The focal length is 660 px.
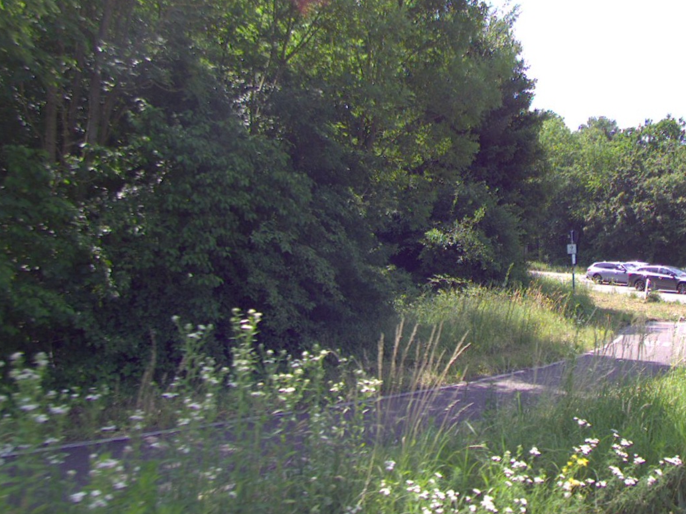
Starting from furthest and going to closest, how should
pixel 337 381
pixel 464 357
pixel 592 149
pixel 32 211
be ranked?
pixel 592 149 → pixel 464 357 → pixel 337 381 → pixel 32 211

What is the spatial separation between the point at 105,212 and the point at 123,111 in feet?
3.73

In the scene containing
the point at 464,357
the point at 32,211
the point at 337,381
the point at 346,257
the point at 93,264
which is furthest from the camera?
the point at 464,357

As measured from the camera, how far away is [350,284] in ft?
34.8

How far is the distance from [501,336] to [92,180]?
7919 millimetres

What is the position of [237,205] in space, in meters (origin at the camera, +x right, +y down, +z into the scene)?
(-1.36, -0.65, 8.83)

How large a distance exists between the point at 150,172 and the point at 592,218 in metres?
59.1

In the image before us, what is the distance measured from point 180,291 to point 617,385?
20.2 feet

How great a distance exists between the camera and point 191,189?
27.3 ft

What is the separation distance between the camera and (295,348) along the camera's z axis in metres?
9.94

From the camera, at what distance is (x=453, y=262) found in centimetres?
1829

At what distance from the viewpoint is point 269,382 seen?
918cm

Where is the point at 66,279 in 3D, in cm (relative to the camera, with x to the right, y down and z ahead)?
(-321, 26, 808)

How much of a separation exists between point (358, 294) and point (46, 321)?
463 centimetres

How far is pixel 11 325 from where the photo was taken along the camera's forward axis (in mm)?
7648

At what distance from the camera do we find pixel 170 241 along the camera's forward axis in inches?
320

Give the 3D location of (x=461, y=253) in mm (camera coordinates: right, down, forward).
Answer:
(3370, -102, 18411)

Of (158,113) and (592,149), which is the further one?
(592,149)

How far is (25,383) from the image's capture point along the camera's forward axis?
7.78m

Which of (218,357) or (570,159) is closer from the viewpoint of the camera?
(218,357)

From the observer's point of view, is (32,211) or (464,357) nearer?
(32,211)

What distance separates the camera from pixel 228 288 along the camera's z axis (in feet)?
30.4

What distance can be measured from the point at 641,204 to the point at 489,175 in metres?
44.1
